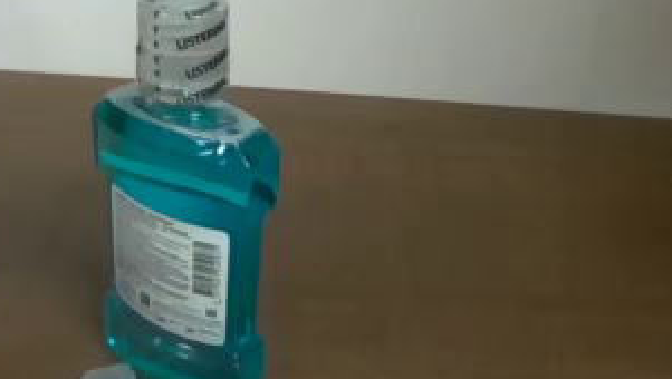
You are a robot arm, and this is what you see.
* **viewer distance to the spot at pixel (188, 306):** 0.285 meters
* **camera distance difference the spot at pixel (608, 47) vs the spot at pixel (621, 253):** 0.163 meters
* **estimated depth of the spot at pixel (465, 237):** 0.459 meters
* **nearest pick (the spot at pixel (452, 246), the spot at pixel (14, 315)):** the spot at pixel (14, 315)
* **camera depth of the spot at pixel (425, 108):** 0.628 meters
